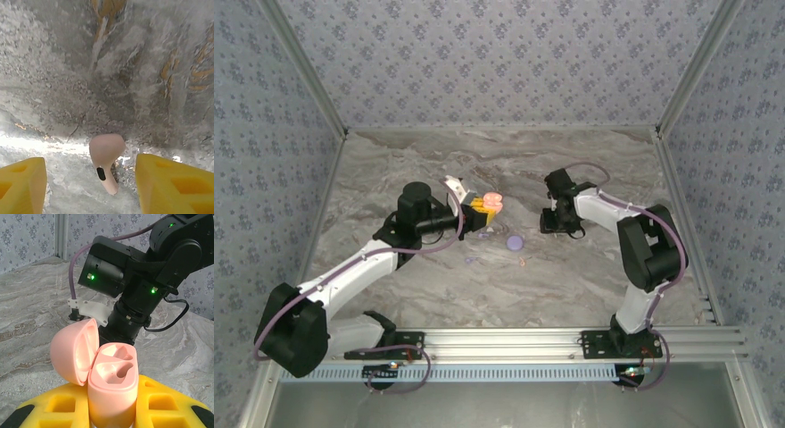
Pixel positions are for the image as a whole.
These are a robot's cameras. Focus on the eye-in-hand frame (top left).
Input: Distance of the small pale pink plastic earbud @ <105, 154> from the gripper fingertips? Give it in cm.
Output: about 1 centimetre
